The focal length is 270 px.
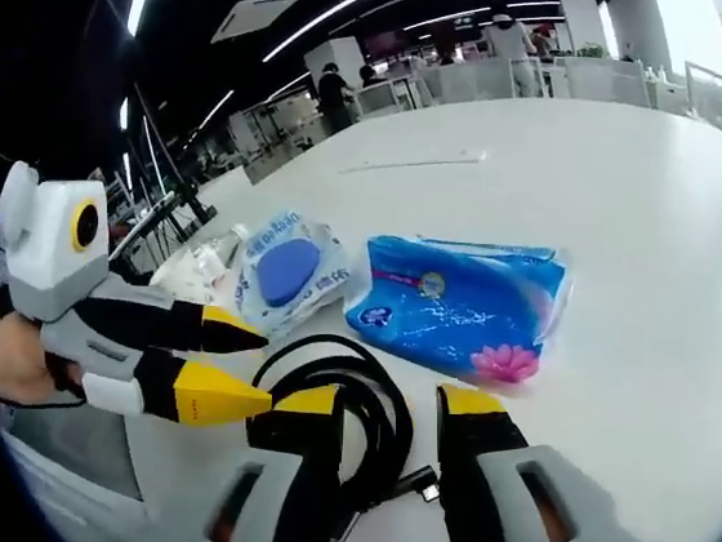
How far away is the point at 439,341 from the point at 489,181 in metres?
0.227

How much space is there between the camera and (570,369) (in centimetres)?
10.7

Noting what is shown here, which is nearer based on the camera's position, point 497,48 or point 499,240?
point 499,240

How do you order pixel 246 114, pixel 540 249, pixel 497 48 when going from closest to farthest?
pixel 540 249 < pixel 497 48 < pixel 246 114

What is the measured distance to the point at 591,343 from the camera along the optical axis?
10.9cm

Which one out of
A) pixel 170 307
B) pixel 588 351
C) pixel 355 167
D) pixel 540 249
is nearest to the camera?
pixel 588 351

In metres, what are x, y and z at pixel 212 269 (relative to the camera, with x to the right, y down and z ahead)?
(-0.211, -0.002, 0.343)

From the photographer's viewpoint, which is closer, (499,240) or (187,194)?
(499,240)

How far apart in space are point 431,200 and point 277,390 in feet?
0.819

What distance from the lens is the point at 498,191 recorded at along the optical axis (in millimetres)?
262

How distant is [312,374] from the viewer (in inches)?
6.82

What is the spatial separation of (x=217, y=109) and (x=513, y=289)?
19.218 ft

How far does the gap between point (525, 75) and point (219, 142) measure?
5.187 meters

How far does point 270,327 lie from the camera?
0.718ft

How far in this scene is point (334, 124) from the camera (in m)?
3.360

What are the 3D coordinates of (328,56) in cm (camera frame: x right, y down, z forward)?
(-69.6, -379.5, 369.4)

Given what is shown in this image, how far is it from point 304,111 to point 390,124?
15.402 feet

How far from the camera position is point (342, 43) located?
3.619 metres

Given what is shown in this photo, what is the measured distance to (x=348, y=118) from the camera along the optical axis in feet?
10.578

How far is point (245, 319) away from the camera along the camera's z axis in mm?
258

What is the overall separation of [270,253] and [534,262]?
11.31 inches

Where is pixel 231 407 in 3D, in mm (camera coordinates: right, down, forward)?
(-59, 60, 100)
